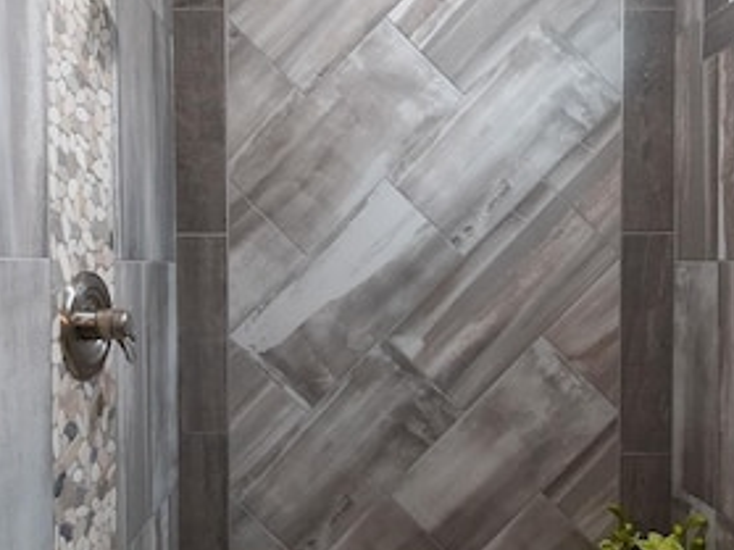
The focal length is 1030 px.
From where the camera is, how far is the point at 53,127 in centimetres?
142

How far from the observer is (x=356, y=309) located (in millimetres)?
2394

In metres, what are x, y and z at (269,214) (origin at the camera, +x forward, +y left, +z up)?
(2.39, 0.23, 0.14)

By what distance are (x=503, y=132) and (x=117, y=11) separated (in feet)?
3.16

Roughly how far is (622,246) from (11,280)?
1603mm

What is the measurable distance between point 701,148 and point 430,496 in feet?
3.27

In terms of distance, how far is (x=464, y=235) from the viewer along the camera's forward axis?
2.39 metres

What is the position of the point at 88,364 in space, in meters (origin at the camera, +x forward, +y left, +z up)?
(1.52, 0.41, -0.13)

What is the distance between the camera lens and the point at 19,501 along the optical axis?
1.17 meters

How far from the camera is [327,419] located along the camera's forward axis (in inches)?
94.9

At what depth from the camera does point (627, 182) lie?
7.86ft

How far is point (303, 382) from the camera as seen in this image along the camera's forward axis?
2408 mm

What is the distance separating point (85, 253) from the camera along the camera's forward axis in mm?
1583

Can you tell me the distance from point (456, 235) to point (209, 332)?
618 millimetres

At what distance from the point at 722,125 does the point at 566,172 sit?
0.38m

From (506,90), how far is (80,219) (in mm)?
1165

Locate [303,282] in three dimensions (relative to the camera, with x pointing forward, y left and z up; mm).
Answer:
(2392, 147, -18)

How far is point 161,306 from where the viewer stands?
7.27ft
